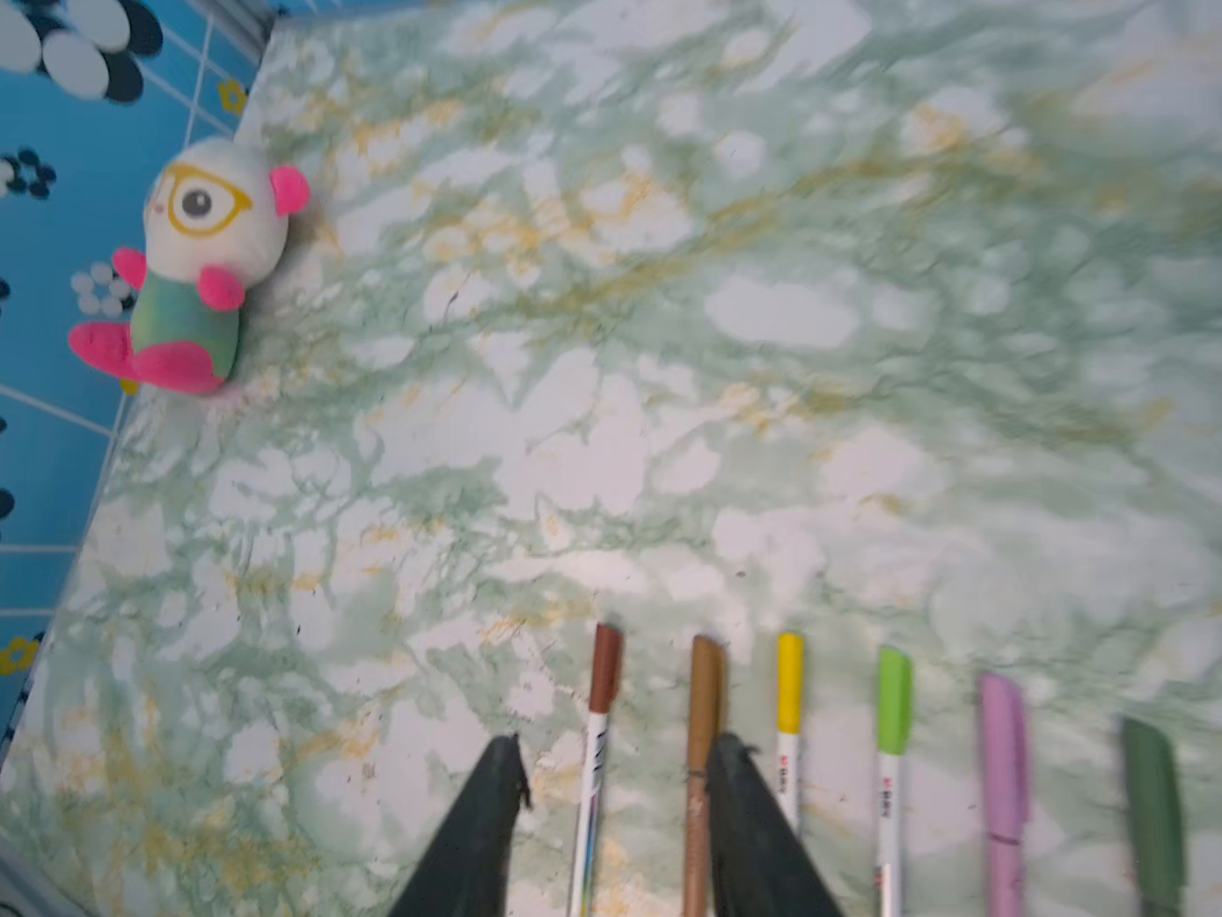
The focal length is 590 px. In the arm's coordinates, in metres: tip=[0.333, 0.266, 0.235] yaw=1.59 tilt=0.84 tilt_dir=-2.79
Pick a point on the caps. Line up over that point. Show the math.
Caps: pixel (788, 684)
Where the gripper would land: (756, 676)
Gap right in the picture ≈ 0.015 m
Gap up in the picture ≈ -0.002 m
Picture right, in the arm's axes = (cos(yaw), sin(yaw)) = (cos(1.59), sin(1.59)) = (-0.019, 1.000)
Picture up, in the arm's axes = (-sin(yaw), cos(yaw)) = (-1.000, -0.019)
Move = gap right × picture right + gap up × picture up = 0.015 × (-0.019, 1.000) + (-0.002) × (-1.000, -0.019) = (0.002, 0.015) m
New position = tip + move = (0.333, 0.266) + (0.002, 0.015) = (0.335, 0.281) m
Length of the move = √(0.002² + 0.015²) = 0.015 m
Lined up to begin with (within 0.02 m)? 0.015 < 0.02, so yes
